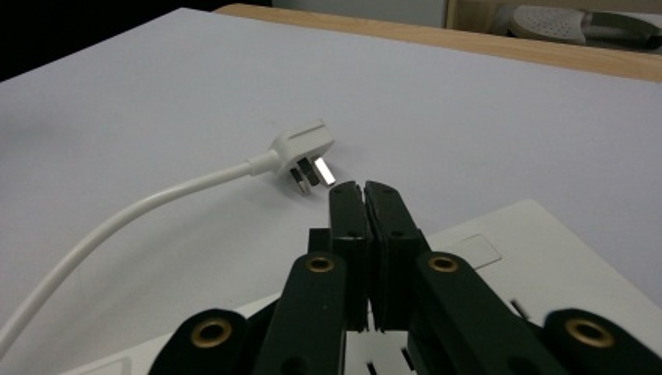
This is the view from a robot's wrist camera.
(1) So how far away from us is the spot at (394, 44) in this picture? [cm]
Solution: Approx. 34.8 centimeters
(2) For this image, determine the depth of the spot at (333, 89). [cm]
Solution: Approx. 29.6 centimeters
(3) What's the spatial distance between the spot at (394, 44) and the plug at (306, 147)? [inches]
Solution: Approx. 8.5 inches
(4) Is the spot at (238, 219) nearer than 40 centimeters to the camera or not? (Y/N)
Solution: Y
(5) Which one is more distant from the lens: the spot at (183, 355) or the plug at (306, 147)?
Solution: The plug at (306, 147)
